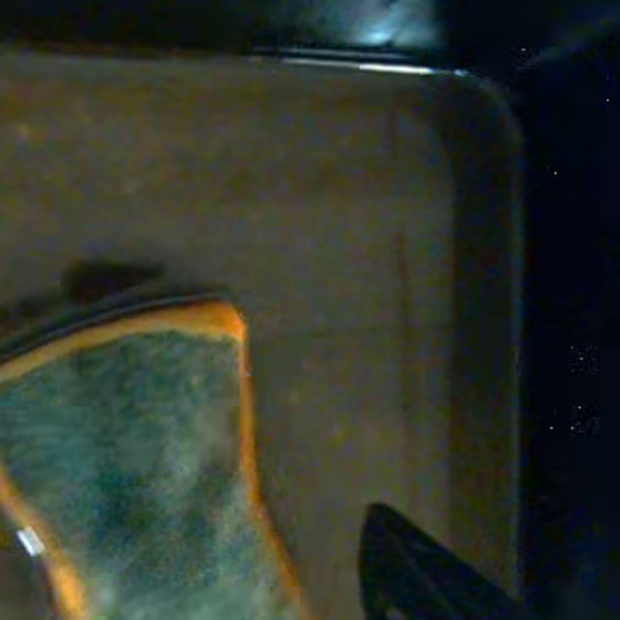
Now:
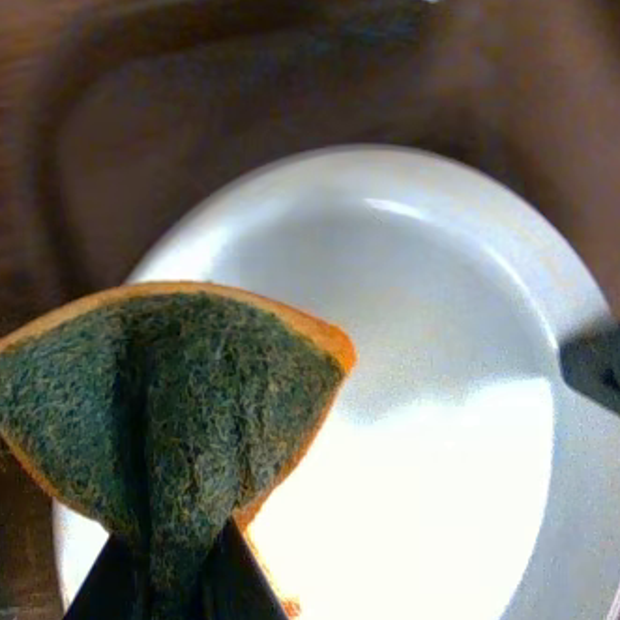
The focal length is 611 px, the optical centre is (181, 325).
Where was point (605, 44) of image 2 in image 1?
out of view
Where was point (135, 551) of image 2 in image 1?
on the gripper
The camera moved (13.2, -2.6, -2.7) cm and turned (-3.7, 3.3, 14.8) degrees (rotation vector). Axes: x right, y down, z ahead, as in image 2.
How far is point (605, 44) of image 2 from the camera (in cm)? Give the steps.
Match in image 1: out of view, so can't triangulate
Estimated depth ≈ 21.2 cm
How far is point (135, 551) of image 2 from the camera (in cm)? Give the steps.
Match in image 1: it moves with the camera, so can't triangulate
Estimated depth ≈ 7.8 cm
